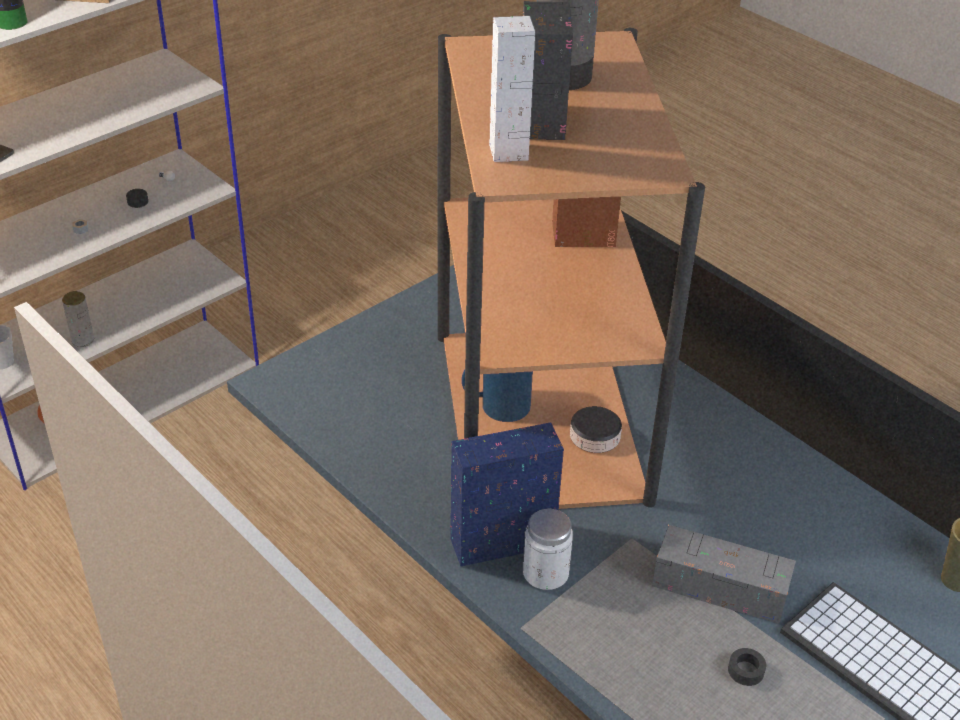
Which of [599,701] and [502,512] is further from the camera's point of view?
[502,512]

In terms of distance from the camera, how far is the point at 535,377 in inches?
92.90

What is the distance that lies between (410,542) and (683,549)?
16.57 inches

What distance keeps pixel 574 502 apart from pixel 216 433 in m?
1.50

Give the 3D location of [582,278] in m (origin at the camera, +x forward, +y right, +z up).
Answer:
(2.090, 0.161, 0.128)

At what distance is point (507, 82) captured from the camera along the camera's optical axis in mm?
1711

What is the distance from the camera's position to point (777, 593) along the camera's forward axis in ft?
6.33

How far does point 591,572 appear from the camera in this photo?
203.5cm

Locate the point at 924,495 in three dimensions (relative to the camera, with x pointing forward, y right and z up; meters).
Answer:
(2.190, 0.730, -0.223)

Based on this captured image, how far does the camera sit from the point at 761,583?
1939 mm

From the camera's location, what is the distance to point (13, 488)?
322.7cm

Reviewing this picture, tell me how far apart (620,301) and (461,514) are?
0.41 m

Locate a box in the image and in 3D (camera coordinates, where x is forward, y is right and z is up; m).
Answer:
(723, 573), at (1.951, 0.357, -0.313)

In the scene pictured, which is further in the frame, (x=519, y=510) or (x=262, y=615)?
(x=519, y=510)

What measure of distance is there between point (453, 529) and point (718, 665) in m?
0.44

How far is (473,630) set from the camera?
2.93 meters

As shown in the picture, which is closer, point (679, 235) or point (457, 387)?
point (457, 387)

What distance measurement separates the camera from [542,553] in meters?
1.95
